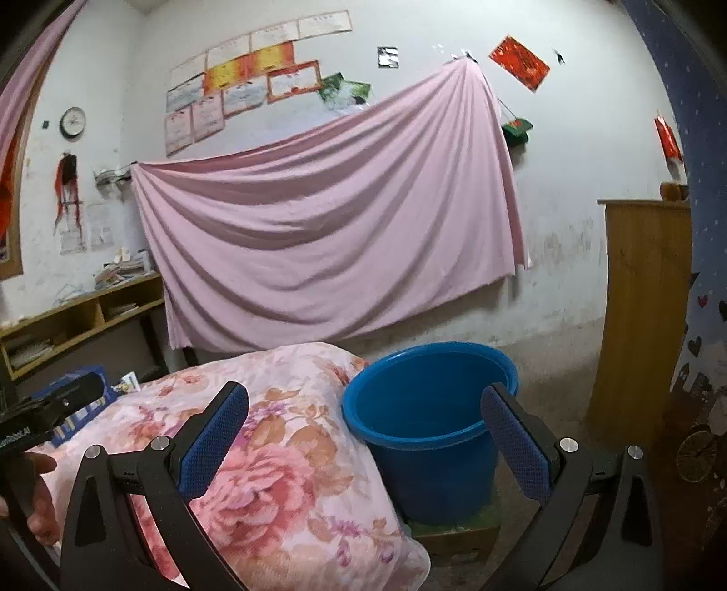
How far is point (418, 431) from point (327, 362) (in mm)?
238

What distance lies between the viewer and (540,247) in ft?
3.920

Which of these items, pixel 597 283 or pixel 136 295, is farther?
pixel 597 283

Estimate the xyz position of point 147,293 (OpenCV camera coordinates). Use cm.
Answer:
(-110.2, -5.0, 114.1)

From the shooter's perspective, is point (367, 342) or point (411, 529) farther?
point (367, 342)

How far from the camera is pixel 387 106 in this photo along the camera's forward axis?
103.1 centimetres

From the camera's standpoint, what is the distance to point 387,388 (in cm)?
49.0

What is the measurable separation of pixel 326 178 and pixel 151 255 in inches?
39.67

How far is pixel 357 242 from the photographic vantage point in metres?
1.179

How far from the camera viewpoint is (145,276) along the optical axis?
3.393ft

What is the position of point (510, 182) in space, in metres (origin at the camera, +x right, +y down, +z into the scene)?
(0.668, -0.541, 1.038)

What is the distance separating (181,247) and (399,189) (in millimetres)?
1060

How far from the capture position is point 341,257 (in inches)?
46.97

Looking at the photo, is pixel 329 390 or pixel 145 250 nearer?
pixel 329 390

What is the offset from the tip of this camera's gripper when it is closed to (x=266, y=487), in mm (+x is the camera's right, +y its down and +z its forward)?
(-79, 116, 56)

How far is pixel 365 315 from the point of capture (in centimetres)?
120.6

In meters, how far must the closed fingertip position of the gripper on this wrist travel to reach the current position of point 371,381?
0.359

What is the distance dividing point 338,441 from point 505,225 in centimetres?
115.8

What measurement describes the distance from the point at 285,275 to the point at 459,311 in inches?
32.70

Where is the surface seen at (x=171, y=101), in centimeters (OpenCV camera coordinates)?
(-111.0, -118.1, 102.3)

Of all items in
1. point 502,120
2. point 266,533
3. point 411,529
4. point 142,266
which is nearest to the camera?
point 266,533

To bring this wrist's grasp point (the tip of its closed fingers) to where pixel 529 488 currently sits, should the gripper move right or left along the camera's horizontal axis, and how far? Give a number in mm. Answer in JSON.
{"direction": "right", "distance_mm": 50}

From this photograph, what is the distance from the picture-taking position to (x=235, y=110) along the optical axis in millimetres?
1065

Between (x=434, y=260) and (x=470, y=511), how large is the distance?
979 millimetres

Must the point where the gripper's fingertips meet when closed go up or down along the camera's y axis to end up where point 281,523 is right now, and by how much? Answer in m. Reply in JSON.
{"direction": "down", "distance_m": 0.124}

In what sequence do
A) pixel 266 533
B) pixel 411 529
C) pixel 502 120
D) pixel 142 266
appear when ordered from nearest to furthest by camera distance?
pixel 266 533 → pixel 411 529 → pixel 502 120 → pixel 142 266

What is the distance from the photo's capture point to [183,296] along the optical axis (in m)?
1.182
